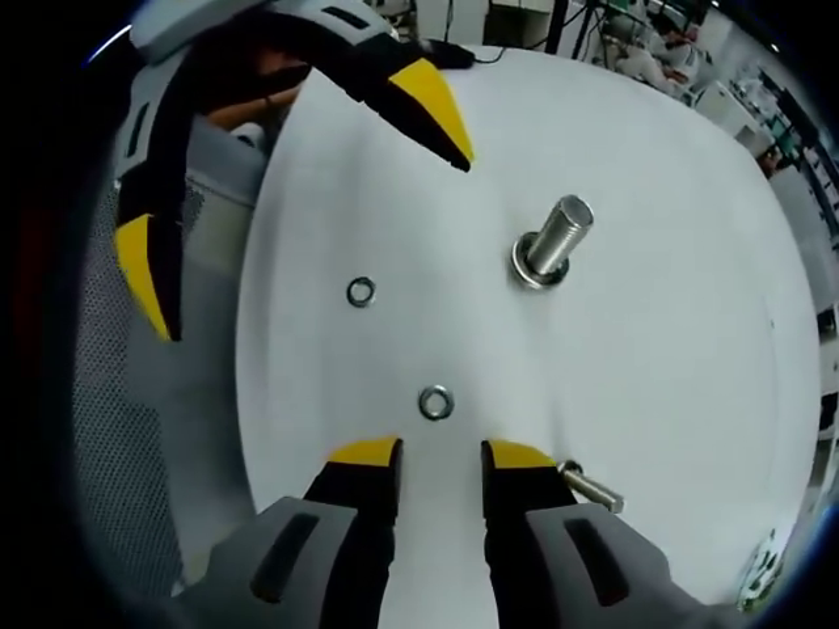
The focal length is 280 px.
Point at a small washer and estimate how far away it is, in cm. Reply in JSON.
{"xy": [433, 392], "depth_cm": 15.0}
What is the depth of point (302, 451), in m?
0.144
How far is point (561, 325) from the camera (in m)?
0.156
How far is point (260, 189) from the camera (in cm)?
19.7
